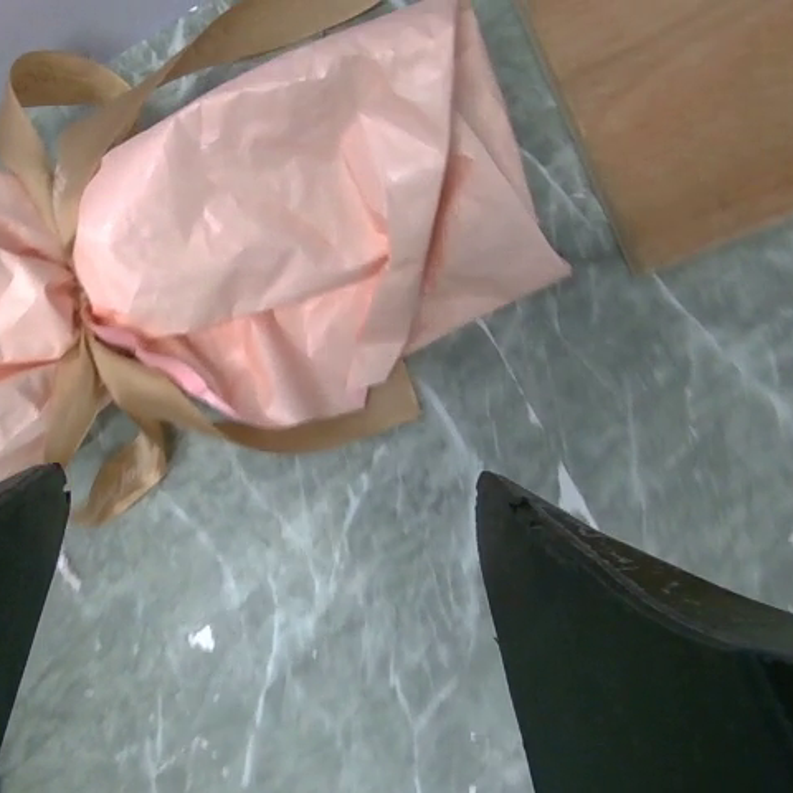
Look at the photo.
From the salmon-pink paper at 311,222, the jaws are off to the left as seen in the photo.
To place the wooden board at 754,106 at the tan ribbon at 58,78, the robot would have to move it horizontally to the left in the image.
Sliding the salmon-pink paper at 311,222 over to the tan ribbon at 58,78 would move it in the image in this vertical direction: up.
